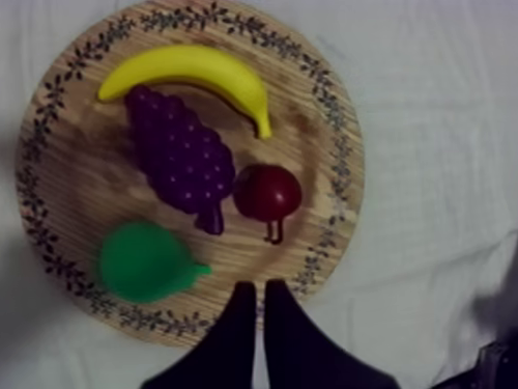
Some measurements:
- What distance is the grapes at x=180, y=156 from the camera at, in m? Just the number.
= 0.307
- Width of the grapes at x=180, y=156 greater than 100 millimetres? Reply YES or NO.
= NO
